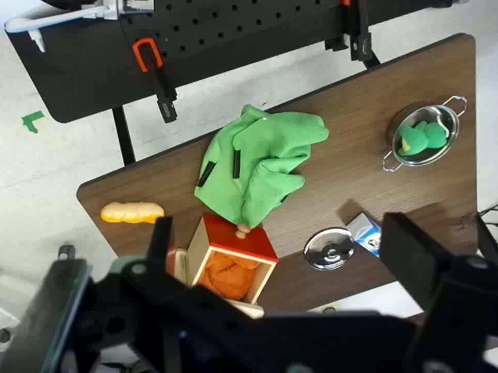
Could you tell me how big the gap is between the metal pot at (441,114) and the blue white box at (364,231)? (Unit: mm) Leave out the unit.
90
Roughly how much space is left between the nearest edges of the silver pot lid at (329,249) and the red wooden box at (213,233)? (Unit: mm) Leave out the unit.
94
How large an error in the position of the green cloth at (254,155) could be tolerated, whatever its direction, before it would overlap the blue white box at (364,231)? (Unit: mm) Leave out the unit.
148
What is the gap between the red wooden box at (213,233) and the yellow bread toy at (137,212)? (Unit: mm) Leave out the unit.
58
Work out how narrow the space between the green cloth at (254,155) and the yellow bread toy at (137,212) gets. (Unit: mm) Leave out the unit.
59
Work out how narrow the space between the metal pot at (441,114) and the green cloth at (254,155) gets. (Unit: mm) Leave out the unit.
121
